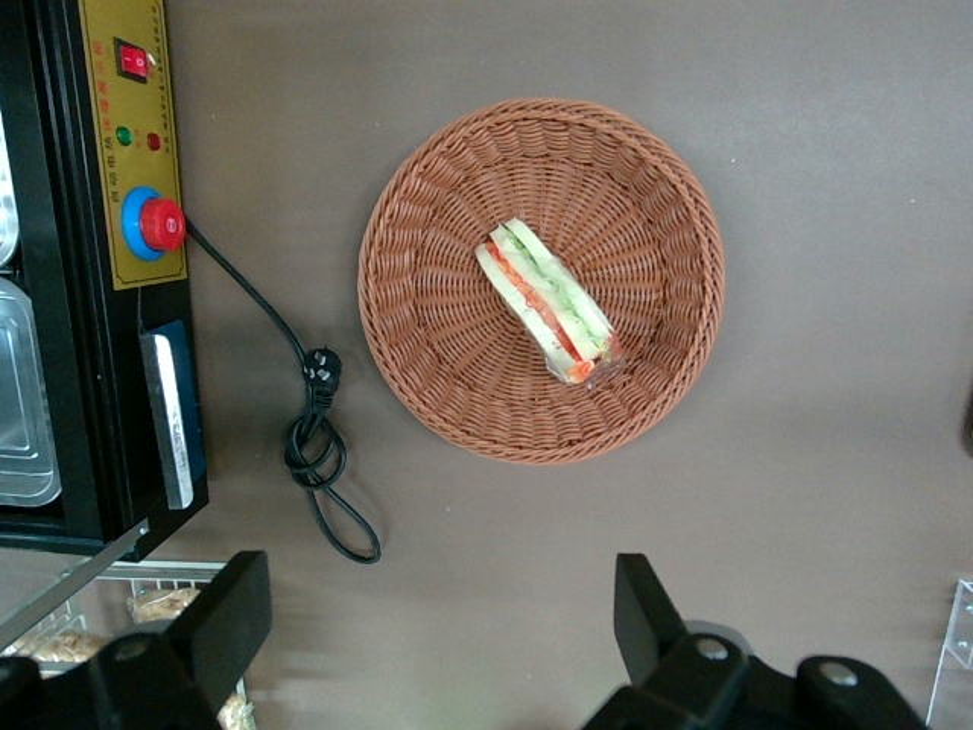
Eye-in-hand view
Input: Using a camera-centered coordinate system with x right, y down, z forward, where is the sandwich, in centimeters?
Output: (4.2, -5.2, 43.5)
